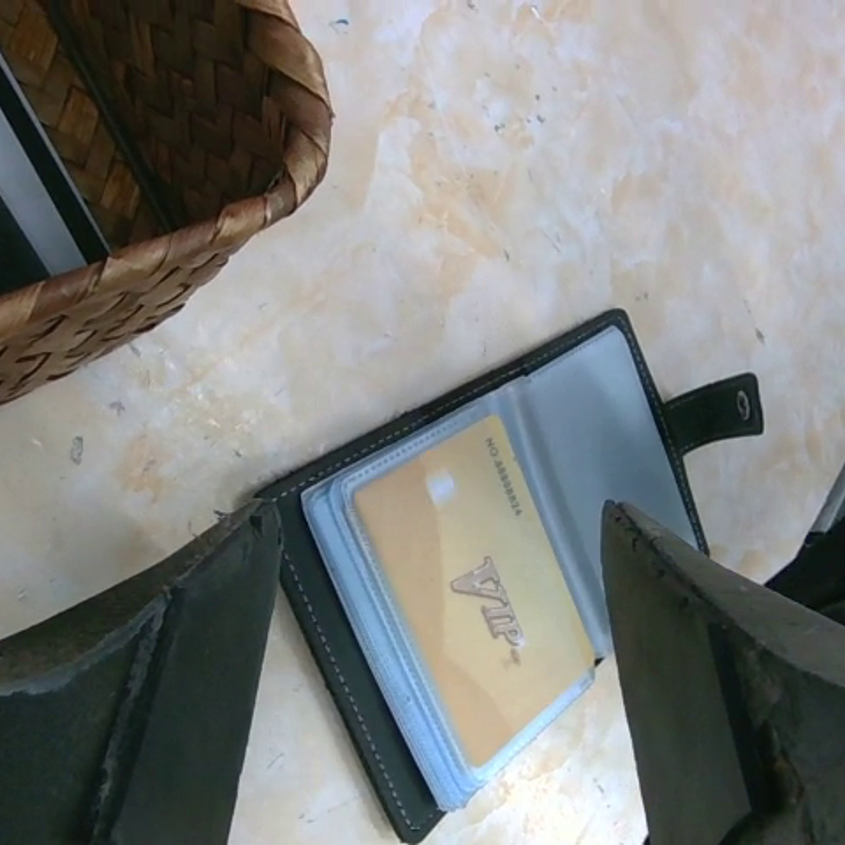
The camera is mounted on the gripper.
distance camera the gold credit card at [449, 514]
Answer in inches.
Somewhere near 8.3 inches.
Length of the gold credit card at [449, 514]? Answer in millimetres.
Roughly 85 millimetres at its longest.
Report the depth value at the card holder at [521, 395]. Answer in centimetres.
23.4 centimetres, roughly.
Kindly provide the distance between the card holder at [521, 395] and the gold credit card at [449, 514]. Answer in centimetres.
That's roughly 4.7 centimetres.
